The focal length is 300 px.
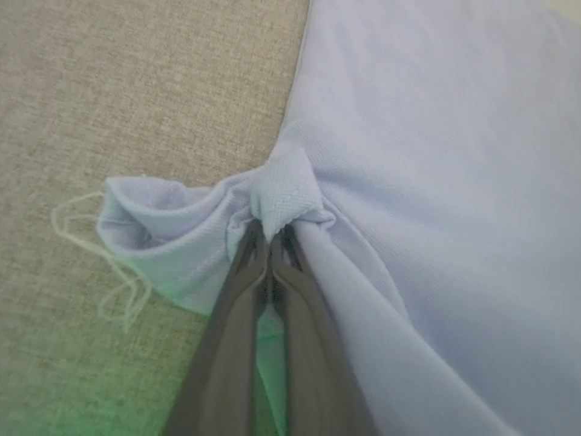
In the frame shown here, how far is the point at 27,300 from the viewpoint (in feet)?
0.24

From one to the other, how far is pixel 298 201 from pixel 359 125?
5.5 cm

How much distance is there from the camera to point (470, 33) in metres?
0.18

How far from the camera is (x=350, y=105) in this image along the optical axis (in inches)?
5.23

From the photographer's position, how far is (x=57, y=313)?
0.247ft

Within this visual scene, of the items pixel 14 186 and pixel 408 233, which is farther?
pixel 408 233

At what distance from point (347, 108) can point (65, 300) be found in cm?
12.6

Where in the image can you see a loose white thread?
(89, 246)

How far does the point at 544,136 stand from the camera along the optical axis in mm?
172

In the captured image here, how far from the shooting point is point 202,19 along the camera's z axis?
12.0 centimetres

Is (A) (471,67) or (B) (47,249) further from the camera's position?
(A) (471,67)

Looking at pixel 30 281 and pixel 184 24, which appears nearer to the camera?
pixel 30 281

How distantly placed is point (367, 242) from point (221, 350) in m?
0.07

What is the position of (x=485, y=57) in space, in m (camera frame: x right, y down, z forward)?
(0.117, -0.096, 0.180)

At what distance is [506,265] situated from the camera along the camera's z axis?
133 millimetres

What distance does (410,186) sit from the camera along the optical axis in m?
0.13

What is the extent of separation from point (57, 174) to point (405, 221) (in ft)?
0.42

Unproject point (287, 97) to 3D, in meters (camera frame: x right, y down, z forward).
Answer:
(-0.001, -0.050, 0.119)
